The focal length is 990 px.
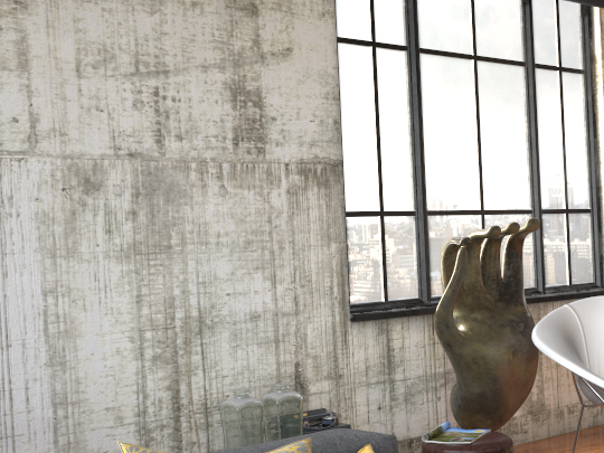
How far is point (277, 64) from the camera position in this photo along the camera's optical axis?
218 inches

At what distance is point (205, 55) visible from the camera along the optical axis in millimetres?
5265

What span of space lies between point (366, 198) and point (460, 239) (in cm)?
77

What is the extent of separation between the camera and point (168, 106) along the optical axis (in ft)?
16.8

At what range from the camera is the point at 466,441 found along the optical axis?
4295 mm

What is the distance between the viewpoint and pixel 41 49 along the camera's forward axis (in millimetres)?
4751

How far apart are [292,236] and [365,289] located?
69 centimetres

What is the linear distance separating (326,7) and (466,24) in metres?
1.27

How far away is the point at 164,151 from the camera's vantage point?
16.7 feet

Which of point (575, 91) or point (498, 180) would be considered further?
point (575, 91)

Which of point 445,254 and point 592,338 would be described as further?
point 445,254

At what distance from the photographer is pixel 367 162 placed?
6.01 m

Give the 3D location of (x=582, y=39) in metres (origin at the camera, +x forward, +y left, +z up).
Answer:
(7.31, -2.09, 1.39)

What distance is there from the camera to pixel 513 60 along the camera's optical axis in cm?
684

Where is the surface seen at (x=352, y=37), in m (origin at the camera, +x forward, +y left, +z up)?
(6.00, -0.31, 1.14)

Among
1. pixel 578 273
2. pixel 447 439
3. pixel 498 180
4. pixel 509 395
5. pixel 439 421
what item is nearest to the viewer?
pixel 447 439

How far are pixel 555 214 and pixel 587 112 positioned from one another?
2.83 ft

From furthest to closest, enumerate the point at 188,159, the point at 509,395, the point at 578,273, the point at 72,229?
the point at 578,273, the point at 509,395, the point at 188,159, the point at 72,229

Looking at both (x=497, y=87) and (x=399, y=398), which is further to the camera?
(x=497, y=87)

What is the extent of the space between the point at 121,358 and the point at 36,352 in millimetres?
423

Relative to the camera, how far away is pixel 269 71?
5.50m

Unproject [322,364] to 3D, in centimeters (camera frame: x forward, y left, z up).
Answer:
(560, -12, -78)

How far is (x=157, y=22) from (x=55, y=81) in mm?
640
